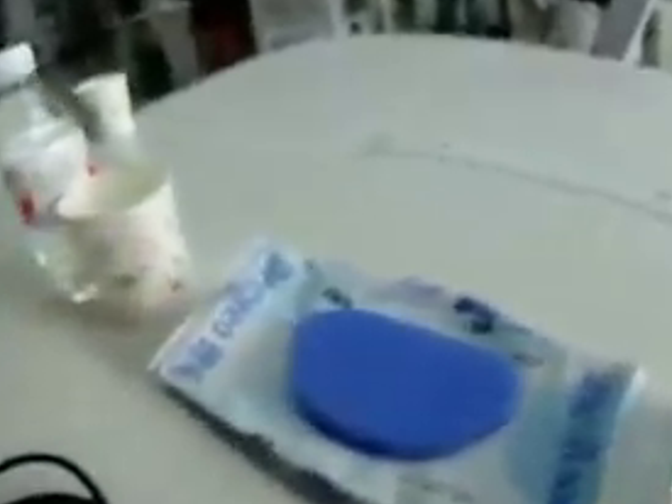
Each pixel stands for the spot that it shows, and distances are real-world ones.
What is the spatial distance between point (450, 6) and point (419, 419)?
305.7 cm

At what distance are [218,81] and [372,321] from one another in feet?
2.259

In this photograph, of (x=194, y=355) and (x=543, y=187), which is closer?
(x=194, y=355)

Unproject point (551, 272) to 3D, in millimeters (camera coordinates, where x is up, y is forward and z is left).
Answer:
(-8, 297, -131)

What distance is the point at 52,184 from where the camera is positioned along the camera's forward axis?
276 millimetres

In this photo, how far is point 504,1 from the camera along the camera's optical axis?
3.000m

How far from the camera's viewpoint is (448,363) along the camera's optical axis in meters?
0.227

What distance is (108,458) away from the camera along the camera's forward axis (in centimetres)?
20.9

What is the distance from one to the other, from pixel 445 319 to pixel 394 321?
2.9 centimetres

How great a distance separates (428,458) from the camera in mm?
190

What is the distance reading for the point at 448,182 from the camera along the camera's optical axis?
40.7cm

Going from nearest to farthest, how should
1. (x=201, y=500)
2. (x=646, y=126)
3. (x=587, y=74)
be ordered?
(x=201, y=500) → (x=646, y=126) → (x=587, y=74)

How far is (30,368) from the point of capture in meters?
0.271

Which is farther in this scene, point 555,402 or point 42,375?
point 42,375

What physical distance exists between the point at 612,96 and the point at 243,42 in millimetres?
2893

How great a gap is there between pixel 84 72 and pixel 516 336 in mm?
4732

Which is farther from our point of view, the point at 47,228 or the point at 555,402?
the point at 47,228

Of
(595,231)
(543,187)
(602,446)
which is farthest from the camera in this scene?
(543,187)

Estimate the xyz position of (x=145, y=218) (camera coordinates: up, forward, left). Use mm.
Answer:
(19, 256, 97)

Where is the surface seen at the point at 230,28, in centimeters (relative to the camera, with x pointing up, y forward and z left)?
(146.8, 307.6, 61.3)

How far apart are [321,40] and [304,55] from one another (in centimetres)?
14.8

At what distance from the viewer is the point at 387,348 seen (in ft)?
0.781

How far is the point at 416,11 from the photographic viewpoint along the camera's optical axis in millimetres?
3607
